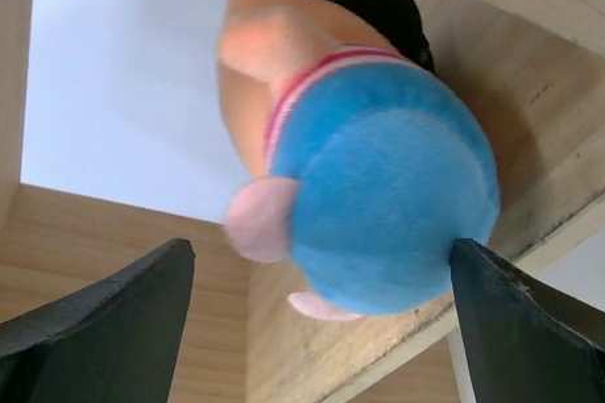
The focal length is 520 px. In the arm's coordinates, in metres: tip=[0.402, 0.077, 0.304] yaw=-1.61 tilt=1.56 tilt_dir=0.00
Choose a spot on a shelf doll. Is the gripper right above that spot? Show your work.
Shelf doll: pixel (368, 188)
Going straight down, the gripper lands at: (321, 248)
Error right in the image ≈ 0.019 m
Error up in the image ≈ 0.010 m
Image right, in the arm's axes = (cos(yaw), sin(yaw)) = (cos(-1.61), sin(-1.61)) = (-0.039, -0.999)
Image up, in the arm's axes = (-sin(yaw), cos(yaw)) = (0.999, -0.039)
Move = error right × image right + error up × image up = 0.019 × (-0.039, -0.999) + 0.010 × (0.999, -0.039) = (0.009, -0.019) m
Target = tip + move = (0.402, 0.077) + (0.009, -0.019) = (0.411, 0.058) m
Length of the move = √(0.009² + (-0.019)²) = 0.021 m
Lined up (within 0.02 m)? 0.021 ≥ 0.02, so no
